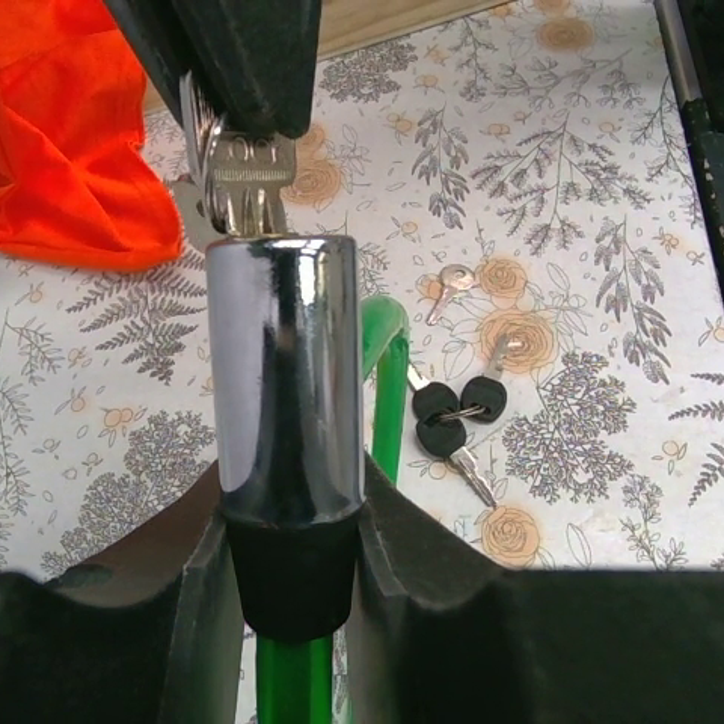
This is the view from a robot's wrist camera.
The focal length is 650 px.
1. is the silver key at [462, 459] on the gripper's right side
(yes/no)
Yes.
2. Would a 3.8 centimetres advance of the TCP along its approach vector fall short of the silver key at [462, 459]? (yes/no)
Yes.
